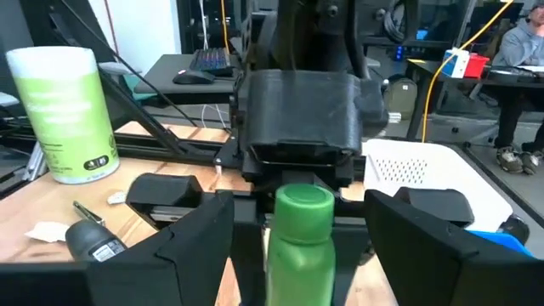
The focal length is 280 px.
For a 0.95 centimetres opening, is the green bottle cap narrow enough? No.
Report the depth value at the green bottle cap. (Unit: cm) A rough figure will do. 10 centimetres.
